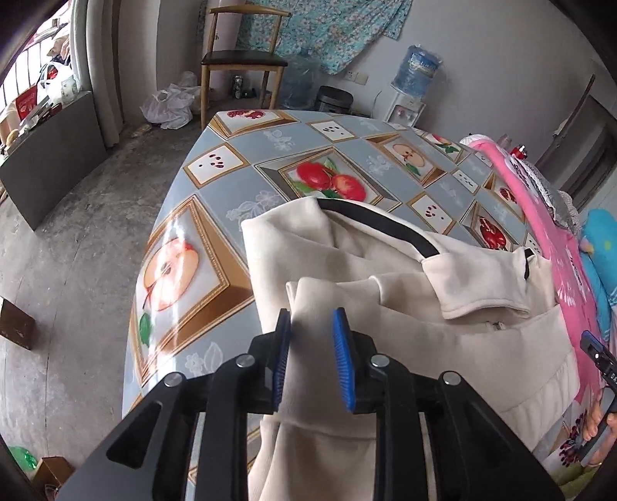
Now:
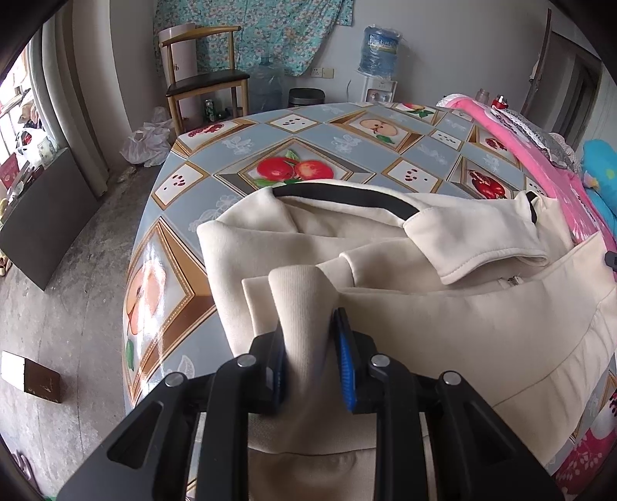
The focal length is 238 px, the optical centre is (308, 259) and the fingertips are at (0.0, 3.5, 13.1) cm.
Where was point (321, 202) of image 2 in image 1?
[359, 224]
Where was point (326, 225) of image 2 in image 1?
[358, 245]
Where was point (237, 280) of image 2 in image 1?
[282, 282]
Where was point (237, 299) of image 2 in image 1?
[279, 299]
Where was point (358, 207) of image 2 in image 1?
[388, 236]
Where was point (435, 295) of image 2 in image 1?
[436, 325]
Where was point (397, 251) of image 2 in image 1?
[413, 283]
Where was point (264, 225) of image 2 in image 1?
[306, 233]
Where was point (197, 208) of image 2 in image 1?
[235, 196]
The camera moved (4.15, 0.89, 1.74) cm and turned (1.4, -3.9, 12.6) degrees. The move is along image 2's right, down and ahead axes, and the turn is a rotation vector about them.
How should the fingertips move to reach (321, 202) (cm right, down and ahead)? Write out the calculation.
Match in image 1: (359, 224)
Lens distortion: small
With the camera's turn undone = (359, 224) rotated by (-1.4, 3.9, -12.6) degrees = (367, 217)
Disparity in x = 367 - 321 = 46 px
Pixels from centre = 367 - 308 = 59 px
Depth = (focal length · move right - pixels from centre · move ahead) / disparity = (238 · 4.15 - 59 · 1.74) / 46 = (987.7 - 102.66) / 46 = 885.04 / 46 = 19.2 cm
Right of the camera = (x - centre x) · depth / focal length = (321 - 308) · 19.2 / 238 = 1.0 cm
Down from the camera = (y - centre y) · depth / focal length = (202 - 259) · 19.2 / 238 = -4.6 cm
From the fingertips = (right, down, depth) - fingertips = (1.0, -4.6, 19.2) - (0.0, 3.5, 13.1) = (1.0, -8.1, 6.1) cm
Between the fingers? no
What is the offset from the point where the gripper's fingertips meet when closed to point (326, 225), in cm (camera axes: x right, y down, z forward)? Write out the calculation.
Match in image 1: (358, 245)
Lens distortion: small
With the camera's turn undone = (358, 245) rotated by (-1.4, 3.9, -12.6) degrees = (371, 238)
Disparity in x = 371 - 326 = 45 px
Pixels from centre = 371 - 308 = 63 px
Depth = (focal length · move right - pixels from centre · move ahead) / disparity = (238 · 4.15 - 63 · 1.74) / 45 = (987.7 - 109.62) / 45 = 878.08 / 45 = 19.5 cm
Right of the camera = (x - centre x) · depth / focal length = (326 - 308) · 19.5 / 238 = 1.5 cm
Down from the camera = (y - centre y) · depth / focal length = (225 - 259) · 19.5 / 238 = -2.8 cm
From the fingertips = (right, down, depth) - fingertips = (1.5, -2.8, 19.5) - (0.0, 3.5, 13.1) = (1.5, -6.3, 6.4) cm
Between the fingers? no
